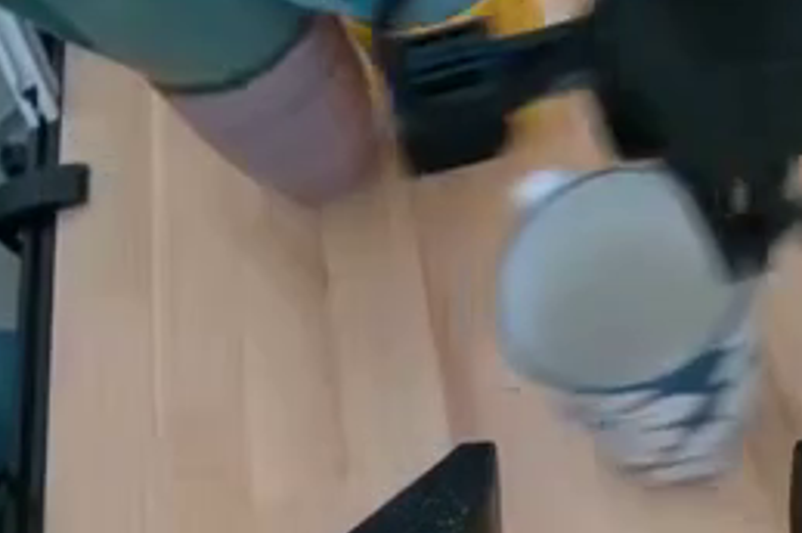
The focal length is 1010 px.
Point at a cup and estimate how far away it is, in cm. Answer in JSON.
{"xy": [620, 302], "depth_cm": 32.2}
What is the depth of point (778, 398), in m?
0.406
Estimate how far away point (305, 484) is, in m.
0.436
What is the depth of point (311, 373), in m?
0.462
